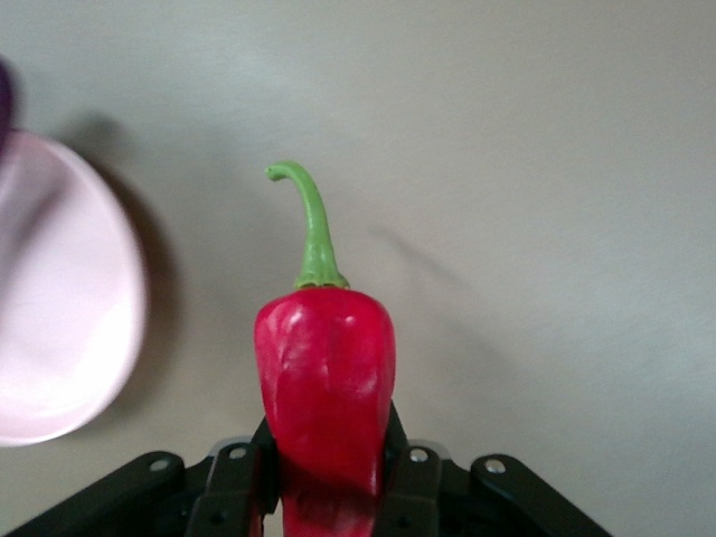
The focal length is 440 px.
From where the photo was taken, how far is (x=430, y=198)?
0.24 m

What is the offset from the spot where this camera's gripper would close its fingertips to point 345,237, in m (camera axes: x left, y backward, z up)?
(-0.001, -0.087, 0.083)

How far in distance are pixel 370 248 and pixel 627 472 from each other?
18.8cm

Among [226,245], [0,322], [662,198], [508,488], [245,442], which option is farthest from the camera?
[0,322]

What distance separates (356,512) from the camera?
0.12 m

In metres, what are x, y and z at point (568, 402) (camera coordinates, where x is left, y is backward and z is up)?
(-0.115, -0.239, -0.071)

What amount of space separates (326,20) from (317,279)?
17.8 cm

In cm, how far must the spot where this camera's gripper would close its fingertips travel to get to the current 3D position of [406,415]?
10.0

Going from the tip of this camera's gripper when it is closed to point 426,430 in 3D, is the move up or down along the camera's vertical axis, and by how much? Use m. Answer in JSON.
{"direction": "down", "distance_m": 0.030}

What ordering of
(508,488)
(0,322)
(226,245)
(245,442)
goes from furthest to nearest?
(0,322)
(226,245)
(245,442)
(508,488)

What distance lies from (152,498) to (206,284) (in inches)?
6.93

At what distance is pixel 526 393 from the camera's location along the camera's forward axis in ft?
0.79

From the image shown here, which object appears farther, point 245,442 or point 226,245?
point 226,245

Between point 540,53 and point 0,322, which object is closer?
point 540,53

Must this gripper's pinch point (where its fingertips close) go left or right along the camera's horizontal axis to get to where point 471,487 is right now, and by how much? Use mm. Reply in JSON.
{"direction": "right", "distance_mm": 38}

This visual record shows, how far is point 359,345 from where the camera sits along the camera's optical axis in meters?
0.12

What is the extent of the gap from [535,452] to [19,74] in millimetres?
390

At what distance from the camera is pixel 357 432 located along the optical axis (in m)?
0.12

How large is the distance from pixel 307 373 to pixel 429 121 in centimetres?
17.1

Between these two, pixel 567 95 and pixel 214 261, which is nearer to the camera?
pixel 567 95

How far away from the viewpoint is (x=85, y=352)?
0.28m

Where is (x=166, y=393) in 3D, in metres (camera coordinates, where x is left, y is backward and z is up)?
(0.126, -0.278, -0.077)

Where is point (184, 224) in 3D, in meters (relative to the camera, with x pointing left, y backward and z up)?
(0.109, -0.265, 0.030)

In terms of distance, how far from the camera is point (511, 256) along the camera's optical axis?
23.7 centimetres

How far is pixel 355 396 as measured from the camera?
0.12 meters

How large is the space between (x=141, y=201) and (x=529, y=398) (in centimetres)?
25.9

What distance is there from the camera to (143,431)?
283 millimetres
